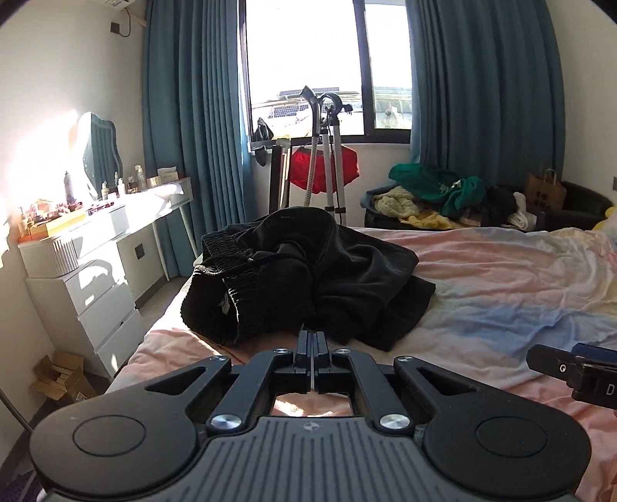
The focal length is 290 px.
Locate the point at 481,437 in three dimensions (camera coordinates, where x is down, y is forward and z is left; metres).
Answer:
(0.038, 0.049, -0.038)

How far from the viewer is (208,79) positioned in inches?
61.44

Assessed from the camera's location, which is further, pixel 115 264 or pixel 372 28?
pixel 372 28

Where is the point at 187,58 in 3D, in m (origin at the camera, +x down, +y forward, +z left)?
(-1.502, 1.504, 0.896)

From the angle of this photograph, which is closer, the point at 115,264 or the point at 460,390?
the point at 460,390

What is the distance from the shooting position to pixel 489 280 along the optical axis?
562mm

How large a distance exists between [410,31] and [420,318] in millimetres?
1863

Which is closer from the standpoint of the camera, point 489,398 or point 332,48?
point 489,398

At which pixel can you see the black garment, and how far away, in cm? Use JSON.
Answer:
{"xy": [309, 282], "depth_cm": 44.4}

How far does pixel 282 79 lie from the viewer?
70.35 inches

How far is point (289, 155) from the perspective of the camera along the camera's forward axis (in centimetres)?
137.5

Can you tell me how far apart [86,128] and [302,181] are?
4.420 ft

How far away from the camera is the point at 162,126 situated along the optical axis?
1.708 meters

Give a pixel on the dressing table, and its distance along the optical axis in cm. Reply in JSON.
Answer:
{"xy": [100, 228], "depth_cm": 100.7}

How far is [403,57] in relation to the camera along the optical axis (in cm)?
153.4

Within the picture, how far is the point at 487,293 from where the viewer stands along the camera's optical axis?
20.28 inches

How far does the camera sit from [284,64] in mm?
1729

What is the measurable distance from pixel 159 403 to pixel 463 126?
6.735 feet

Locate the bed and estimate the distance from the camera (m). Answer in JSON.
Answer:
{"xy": [501, 278], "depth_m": 0.560}

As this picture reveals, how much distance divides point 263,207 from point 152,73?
1409 millimetres
